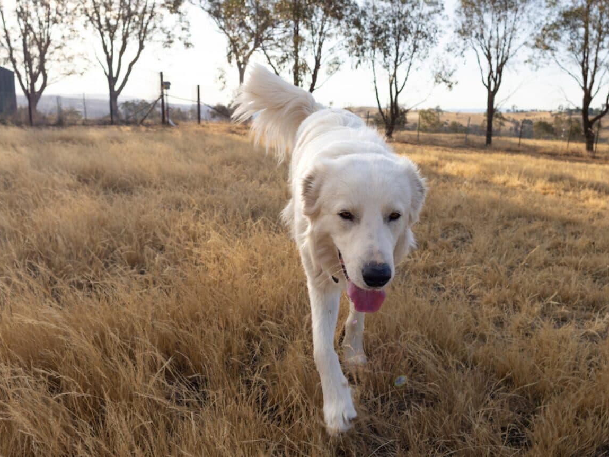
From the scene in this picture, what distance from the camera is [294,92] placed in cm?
437

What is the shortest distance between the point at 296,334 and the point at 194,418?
0.81 meters

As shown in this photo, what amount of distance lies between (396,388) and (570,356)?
3.36 feet

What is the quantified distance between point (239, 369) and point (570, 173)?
10.1 m

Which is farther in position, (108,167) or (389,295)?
(108,167)

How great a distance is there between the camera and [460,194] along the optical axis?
6.20 meters

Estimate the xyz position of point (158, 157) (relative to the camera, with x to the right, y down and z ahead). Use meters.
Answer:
(-2.51, -1.22, 7.31)

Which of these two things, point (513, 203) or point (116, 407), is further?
point (513, 203)

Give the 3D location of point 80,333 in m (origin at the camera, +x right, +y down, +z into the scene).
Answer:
(-1.17, 0.54, 2.20)

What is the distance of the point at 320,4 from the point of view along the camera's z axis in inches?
777

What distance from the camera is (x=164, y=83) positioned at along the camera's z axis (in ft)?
65.1

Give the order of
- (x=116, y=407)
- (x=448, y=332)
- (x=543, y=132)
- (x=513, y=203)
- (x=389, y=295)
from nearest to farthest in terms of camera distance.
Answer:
(x=116, y=407)
(x=448, y=332)
(x=389, y=295)
(x=513, y=203)
(x=543, y=132)

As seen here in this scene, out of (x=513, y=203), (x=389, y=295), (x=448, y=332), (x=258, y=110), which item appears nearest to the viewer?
(x=448, y=332)

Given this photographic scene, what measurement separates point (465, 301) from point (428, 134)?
30.7 meters

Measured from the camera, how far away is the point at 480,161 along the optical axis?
1126 cm

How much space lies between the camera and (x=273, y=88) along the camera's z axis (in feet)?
14.4

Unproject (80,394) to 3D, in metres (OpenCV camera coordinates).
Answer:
(-0.94, 0.69, 1.78)

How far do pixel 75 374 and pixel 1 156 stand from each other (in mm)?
5952

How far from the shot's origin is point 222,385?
205 cm

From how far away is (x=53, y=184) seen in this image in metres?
5.30

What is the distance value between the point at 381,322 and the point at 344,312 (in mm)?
281

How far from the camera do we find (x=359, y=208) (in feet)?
6.41

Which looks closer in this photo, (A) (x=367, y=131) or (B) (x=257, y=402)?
(B) (x=257, y=402)
